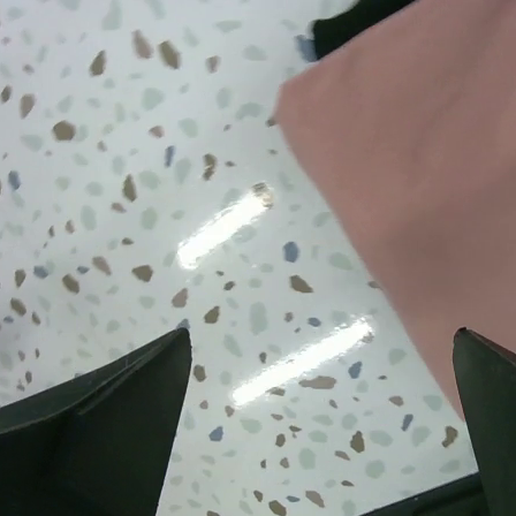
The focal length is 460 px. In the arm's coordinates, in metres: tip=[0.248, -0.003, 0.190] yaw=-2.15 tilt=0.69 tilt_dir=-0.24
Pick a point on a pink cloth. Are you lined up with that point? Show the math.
Pink cloth: at (491, 146)
Going straight down, the gripper lands at: (378, 267)
Offset right in the picture ≈ 0.057 m
Offset up in the picture ≈ 0.067 m
Picture right, in the arm's axes = (cos(yaw), sin(yaw)) = (cos(-2.15), sin(-2.15)) = (-0.547, -0.837)
Picture up, in the arm's axes = (-sin(yaw), cos(yaw)) = (0.837, -0.547)
Move = offset right × picture right + offset up × picture up = 0.057 × (-0.547, -0.837) + 0.067 × (0.837, -0.547) = (0.025, -0.084) m
Goal = tip + move = (0.248, -0.003) + (0.025, -0.084) = (0.273, -0.087) m
Distance to move = √(0.025² + (-0.084)²) = 0.088 m
Lined up (within 0.02 m)? 0.088 ≥ 0.02, so no
